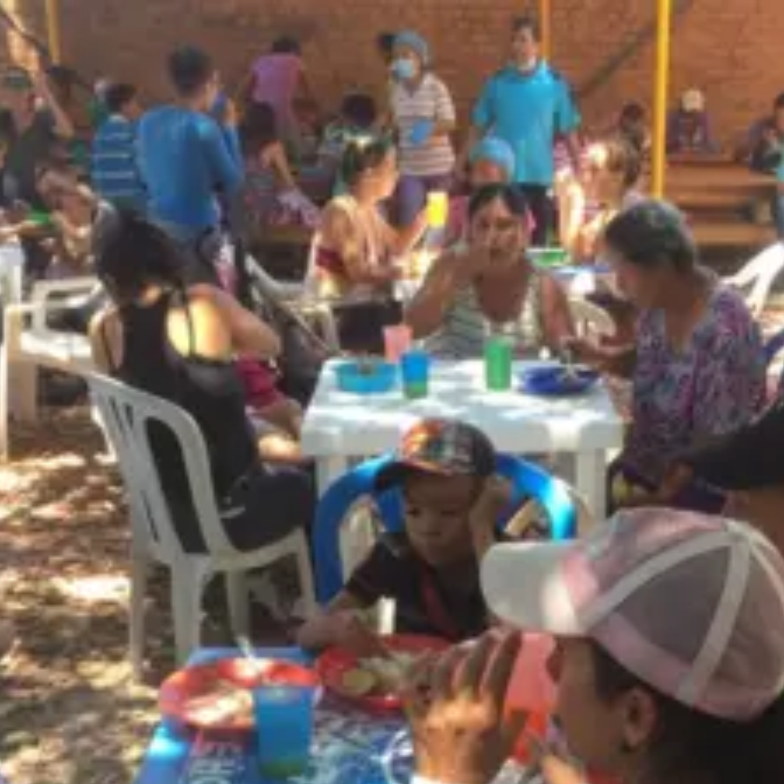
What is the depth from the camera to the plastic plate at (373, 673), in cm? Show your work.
Edge pixels: (315, 671), (449, 644)
Actual span across the line of sight ≈ 24.8 cm
Span in the image = √((449 - 315)² + (671 - 644)²) = 137 px
Focal length ≈ 1390 px
Depth = focal length · actual span / span in the image = 1390 · 24.8 / 137 = 251.6 cm
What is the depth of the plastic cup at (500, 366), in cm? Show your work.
Edge pixels: (498, 335), (498, 392)
Actual span across the line of sight ≈ 17.8 cm
Span in the image = 392 - 335 = 57 px
Depth = focal length · actual span / span in the image = 1390 · 17.8 / 57 = 434.1 cm
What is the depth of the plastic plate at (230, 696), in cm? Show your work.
Edge pixels: (159, 688), (316, 688)
Actual span across the line of sight ≈ 27.9 cm
Span in the image = 316 - 159 = 157 px
Depth = focal length · actual span / span in the image = 1390 · 27.9 / 157 = 247.0 cm
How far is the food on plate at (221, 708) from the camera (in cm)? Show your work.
Edge pixels: (181, 706), (252, 706)
Actual span across the line of sight ≈ 12.1 cm
Span in the image = 252 - 181 = 71 px
Depth = focal length · actual span / span in the image = 1390 · 12.1 / 71 = 236.9 cm
